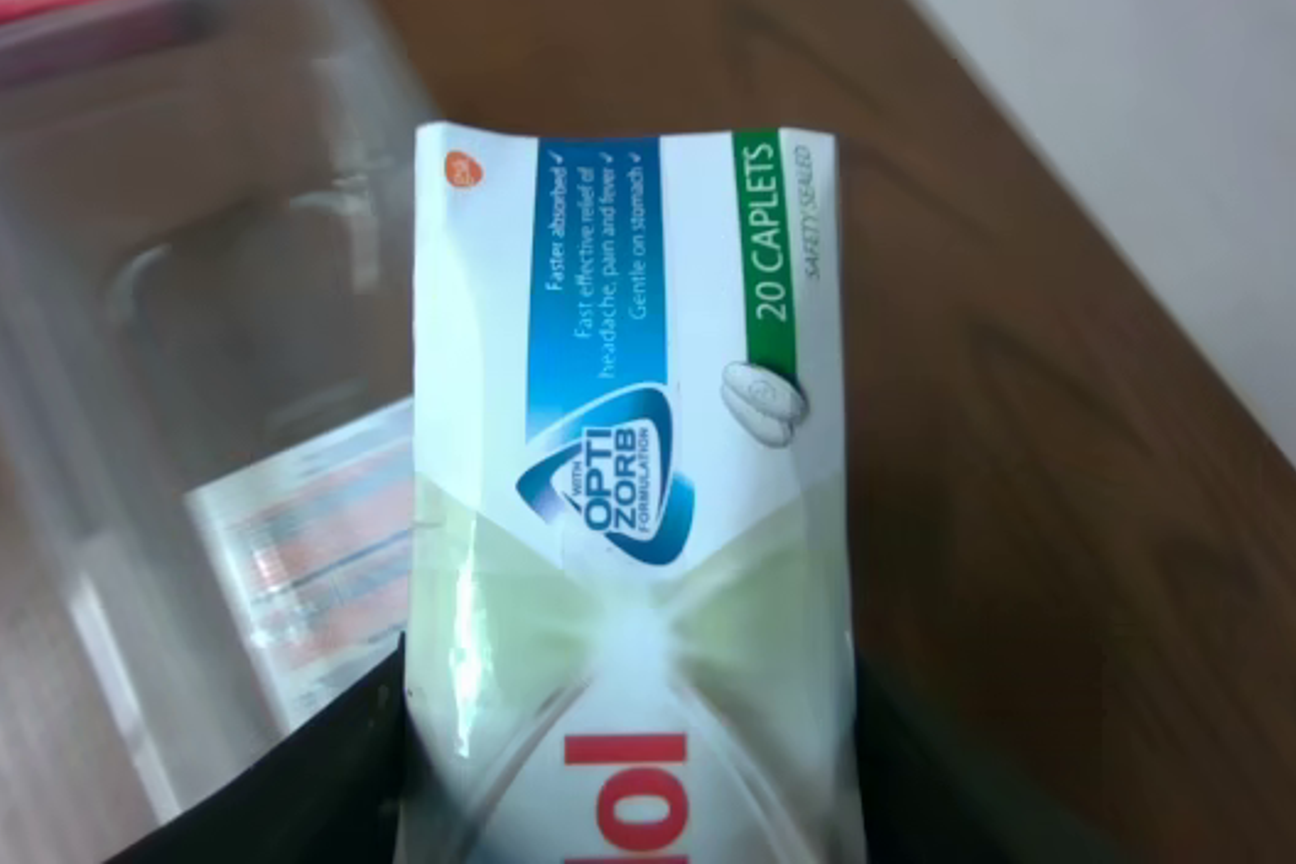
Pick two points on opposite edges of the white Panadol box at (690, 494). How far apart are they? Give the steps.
True span ≈ 4.3 cm
Edges: (418, 494), (843, 494)
Span in pixels = 843 - 418 = 425 px
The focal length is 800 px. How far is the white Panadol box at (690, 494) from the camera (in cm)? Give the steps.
Distance from the camera = focal length × true span / span in pixels = 800 × 4.3 / 425 = 8.1 cm
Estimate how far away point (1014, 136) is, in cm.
40.3
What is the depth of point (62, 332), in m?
0.29
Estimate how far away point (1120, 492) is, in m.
0.36
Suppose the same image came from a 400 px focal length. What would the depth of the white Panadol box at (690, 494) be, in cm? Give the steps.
Distance from the camera = focal length × true span / span in pixels = 400 × 4.3 / 425 = 4.0 cm
